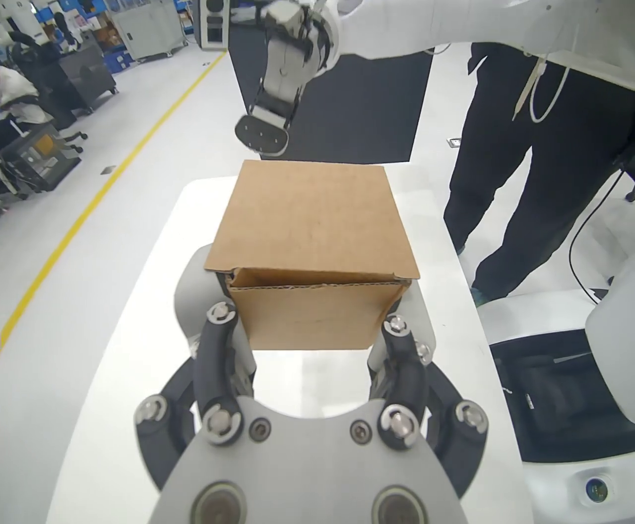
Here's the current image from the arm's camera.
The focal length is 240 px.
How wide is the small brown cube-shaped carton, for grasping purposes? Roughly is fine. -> 0.08 m.
